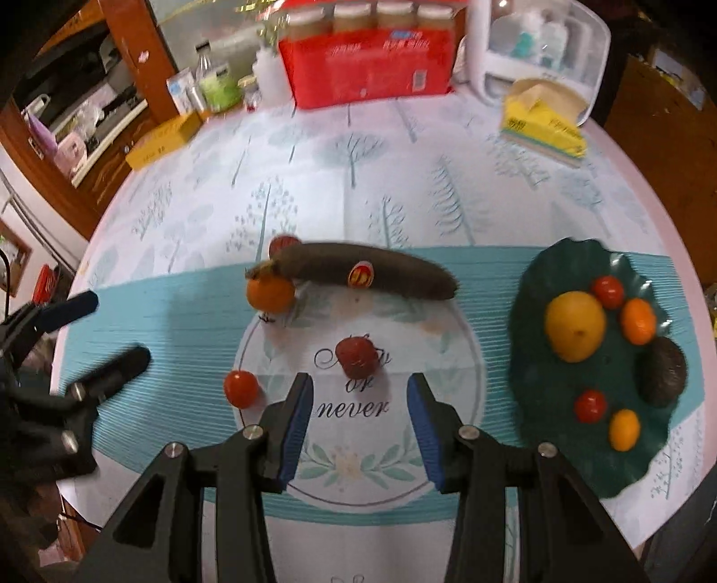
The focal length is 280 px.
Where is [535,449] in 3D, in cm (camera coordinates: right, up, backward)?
(5.4, -4.3, -6.3)

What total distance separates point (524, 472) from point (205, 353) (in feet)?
0.817

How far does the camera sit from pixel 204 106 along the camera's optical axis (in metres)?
0.412

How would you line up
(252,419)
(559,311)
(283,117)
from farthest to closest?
(283,117) → (252,419) → (559,311)

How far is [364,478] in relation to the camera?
16.9 cm

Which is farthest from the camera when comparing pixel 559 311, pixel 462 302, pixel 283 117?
pixel 283 117

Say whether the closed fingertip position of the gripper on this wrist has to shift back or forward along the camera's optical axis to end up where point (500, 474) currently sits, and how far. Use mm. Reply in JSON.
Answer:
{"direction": "back", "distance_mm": 74}

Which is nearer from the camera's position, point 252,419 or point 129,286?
point 252,419

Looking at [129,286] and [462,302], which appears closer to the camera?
[462,302]

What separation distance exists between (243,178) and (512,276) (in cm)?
34.4

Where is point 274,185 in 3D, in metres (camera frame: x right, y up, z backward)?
(-0.104, 0.149, -0.299)

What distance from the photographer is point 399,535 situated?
148 millimetres

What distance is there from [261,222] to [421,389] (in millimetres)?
249

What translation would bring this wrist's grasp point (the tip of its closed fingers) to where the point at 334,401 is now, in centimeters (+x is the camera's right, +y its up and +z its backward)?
(-2.0, -3.2, -6.6)

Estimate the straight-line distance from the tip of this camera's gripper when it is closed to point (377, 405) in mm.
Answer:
71

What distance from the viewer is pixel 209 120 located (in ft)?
1.465

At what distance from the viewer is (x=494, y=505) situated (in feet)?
0.151

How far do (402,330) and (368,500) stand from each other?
133mm

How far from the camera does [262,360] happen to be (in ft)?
0.698

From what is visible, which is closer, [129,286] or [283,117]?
[129,286]

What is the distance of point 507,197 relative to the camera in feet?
0.847

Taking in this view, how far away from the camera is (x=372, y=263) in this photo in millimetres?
203

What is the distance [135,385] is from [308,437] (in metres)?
0.207

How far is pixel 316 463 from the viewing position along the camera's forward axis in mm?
177

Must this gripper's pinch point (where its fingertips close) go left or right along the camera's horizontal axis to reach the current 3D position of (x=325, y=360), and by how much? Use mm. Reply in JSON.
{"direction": "left", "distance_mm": 28}

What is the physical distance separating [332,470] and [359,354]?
0.089 m

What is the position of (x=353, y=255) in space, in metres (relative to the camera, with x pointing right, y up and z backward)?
(-0.005, 0.040, -0.205)
